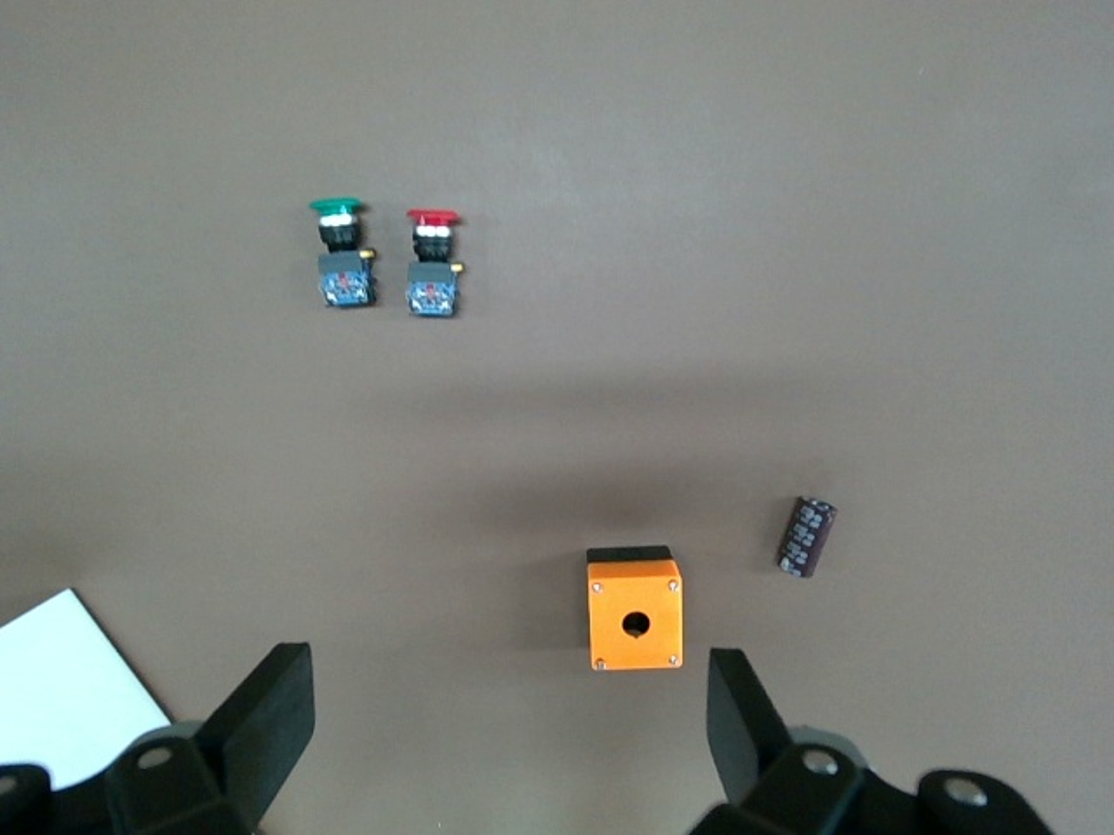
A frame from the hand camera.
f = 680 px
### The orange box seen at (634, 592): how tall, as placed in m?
0.061 meters.

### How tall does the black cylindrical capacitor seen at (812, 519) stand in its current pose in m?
0.028 meters.

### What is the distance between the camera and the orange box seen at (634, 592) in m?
0.523 meters.

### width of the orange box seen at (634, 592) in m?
0.072 meters.

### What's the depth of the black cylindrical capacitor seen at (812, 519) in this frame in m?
0.547 meters.

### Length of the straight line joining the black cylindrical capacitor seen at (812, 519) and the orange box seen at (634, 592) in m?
0.158 meters.

